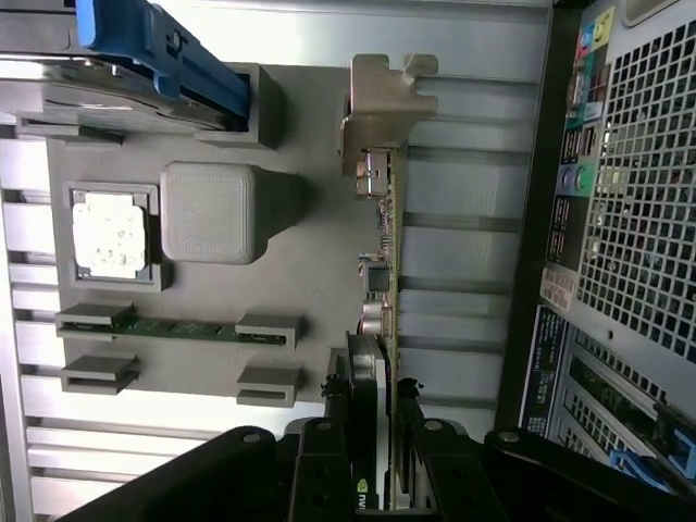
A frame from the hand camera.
* **the gpu at column 382, row 282 camera depth:** 150 millimeters
* **real distance pixel column 327, row 119 to the gpu at column 382, row 282:** 139 millimeters
* **which farther pixel column 377, row 467 vs pixel column 298, row 209:** pixel column 298, row 209
